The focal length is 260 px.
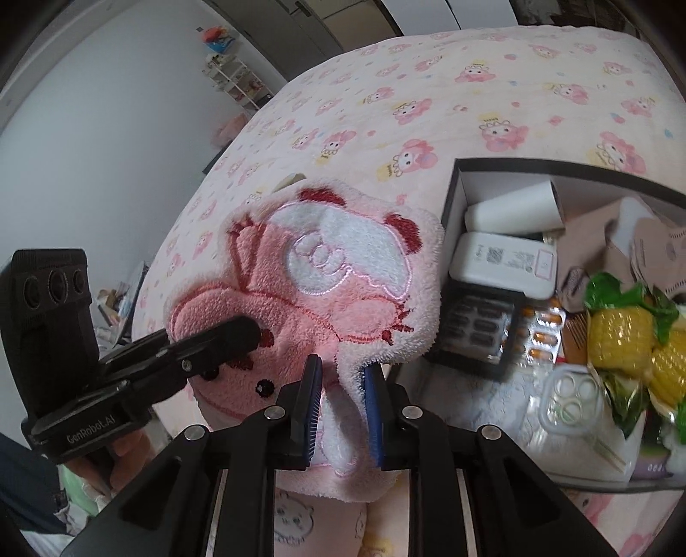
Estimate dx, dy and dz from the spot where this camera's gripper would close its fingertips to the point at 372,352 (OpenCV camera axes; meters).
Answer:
(0.014, -0.010, -0.012)

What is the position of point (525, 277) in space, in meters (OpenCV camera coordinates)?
(0.147, -0.013, 0.172)

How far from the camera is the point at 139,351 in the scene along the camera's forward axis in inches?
5.37

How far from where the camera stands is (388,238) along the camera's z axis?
13.3 centimetres

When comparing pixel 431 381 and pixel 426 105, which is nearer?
pixel 431 381

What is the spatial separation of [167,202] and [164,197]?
0.06 m

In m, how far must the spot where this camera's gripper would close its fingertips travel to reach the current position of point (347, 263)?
0.06

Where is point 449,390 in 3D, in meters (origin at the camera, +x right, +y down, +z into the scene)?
(0.083, 0.074, 0.178)

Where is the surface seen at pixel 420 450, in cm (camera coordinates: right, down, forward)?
(2.3, 4.5, 6.3)

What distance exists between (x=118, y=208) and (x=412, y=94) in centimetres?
219.8

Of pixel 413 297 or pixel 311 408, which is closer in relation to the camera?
pixel 311 408

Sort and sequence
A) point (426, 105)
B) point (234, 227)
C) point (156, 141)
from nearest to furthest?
point (234, 227) → point (426, 105) → point (156, 141)

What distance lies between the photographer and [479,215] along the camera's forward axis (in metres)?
0.22

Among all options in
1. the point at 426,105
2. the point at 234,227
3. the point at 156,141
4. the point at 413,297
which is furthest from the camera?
the point at 156,141

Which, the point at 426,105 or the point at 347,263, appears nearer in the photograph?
the point at 347,263

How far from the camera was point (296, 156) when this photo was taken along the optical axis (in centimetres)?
56.2

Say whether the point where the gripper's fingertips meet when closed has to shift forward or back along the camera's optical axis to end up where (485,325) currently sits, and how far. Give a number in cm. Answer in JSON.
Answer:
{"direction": "forward", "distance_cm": 6.3}

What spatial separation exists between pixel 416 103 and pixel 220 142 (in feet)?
6.63

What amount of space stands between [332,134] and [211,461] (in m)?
0.60

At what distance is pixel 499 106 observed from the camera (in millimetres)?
296

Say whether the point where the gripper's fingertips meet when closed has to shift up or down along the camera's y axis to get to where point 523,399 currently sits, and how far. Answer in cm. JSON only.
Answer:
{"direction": "down", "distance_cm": 3.8}

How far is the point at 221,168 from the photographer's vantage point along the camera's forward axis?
884mm

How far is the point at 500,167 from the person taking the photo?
18.5 cm

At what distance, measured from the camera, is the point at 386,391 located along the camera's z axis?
3.75 inches

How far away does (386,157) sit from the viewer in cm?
38.7

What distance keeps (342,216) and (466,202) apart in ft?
0.52

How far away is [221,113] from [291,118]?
1.78 meters
